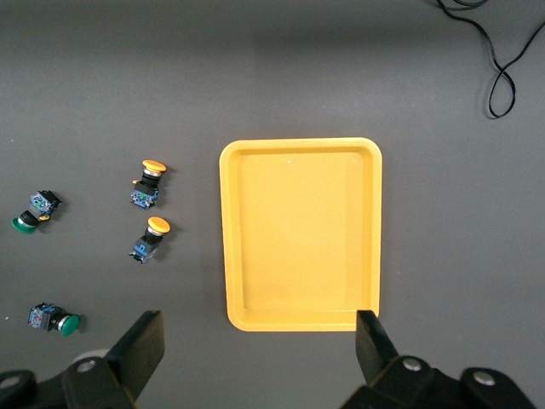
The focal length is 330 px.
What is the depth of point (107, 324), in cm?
63.4
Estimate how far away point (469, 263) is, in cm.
57.8
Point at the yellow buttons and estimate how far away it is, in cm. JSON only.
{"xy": [150, 183], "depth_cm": 56.3}
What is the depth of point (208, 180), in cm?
58.2
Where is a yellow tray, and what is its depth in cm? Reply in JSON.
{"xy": [297, 234], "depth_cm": 58.3}
